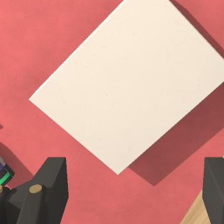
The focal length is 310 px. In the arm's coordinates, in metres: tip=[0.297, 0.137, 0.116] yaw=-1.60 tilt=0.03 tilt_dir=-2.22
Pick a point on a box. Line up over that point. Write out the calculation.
Box: pixel (132, 78)
Where the gripper would land: (131, 96)
Error right in the image ~ 0.002 m
Error up in the image ~ 0.015 m
Image right, in the arm's axes = (cos(yaw), sin(yaw)) = (cos(-1.60), sin(-1.60)) = (-0.029, -1.000)
Image up, in the arm's axes = (-sin(yaw), cos(yaw)) = (1.000, -0.029)
Move = error right * image right + error up * image up = 0.002 * (-0.029, -1.000) + 0.015 * (1.000, -0.029) = (0.015, -0.002) m
Target = tip + move = (0.297, 0.137) + (0.015, -0.002) = (0.312, 0.135) m
Length of the move = sqrt(0.015**2 + (-0.002)**2) = 0.015 m
Lined up before moving (within 0.02 m)? 0.015 < 0.02, so yes
